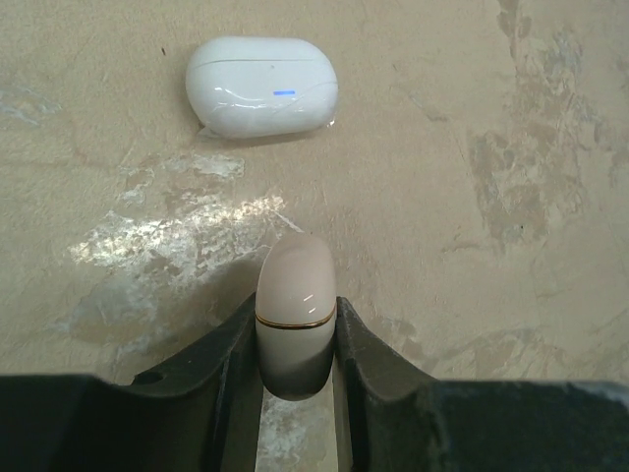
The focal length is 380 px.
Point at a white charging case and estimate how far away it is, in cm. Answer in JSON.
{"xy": [252, 88], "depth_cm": 14.6}
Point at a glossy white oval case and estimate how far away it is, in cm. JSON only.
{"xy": [296, 295], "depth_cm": 10.8}
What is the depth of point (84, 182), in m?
0.14
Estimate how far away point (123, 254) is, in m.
0.14
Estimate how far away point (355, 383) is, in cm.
6.8
